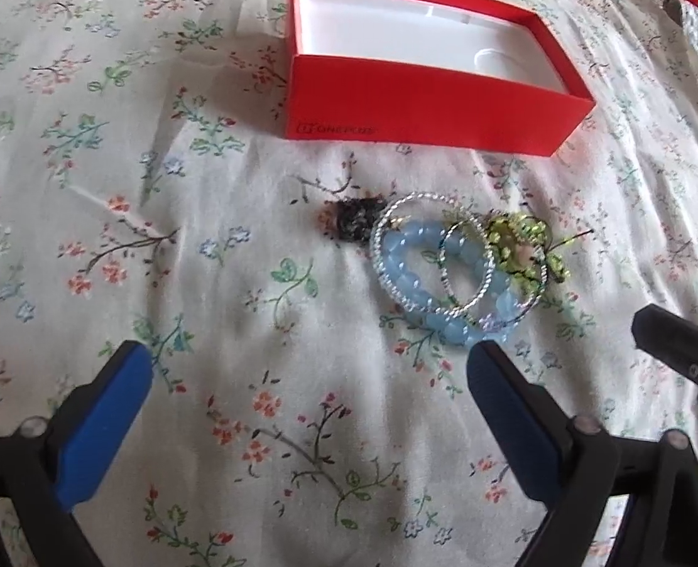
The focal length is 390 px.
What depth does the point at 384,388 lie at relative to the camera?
0.161 m

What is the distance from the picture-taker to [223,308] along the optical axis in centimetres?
15.7

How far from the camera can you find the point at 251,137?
0.601 feet

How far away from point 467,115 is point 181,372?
0.186m

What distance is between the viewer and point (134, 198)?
159 mm

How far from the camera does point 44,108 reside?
161 millimetres

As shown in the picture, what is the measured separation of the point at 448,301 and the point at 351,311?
49 millimetres

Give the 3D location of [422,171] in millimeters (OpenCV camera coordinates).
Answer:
(40, -59, 199)

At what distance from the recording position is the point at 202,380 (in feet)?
0.479

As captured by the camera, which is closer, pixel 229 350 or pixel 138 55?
pixel 229 350

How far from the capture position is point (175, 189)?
164 mm

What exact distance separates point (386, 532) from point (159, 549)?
93 millimetres

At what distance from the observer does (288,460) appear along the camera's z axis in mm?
144

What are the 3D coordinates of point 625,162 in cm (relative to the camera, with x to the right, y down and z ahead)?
(22.5, -8.6, 24.0)

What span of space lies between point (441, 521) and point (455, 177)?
174 mm

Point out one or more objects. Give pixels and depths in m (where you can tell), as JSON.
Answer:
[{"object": "pale blue beaded bracelet", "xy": [447, 294]}, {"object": "white moulded liner", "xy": [386, 34], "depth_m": 0.185}, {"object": "floral-print bedspread", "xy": [71, 157], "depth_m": 0.158}]

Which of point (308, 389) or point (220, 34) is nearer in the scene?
point (308, 389)
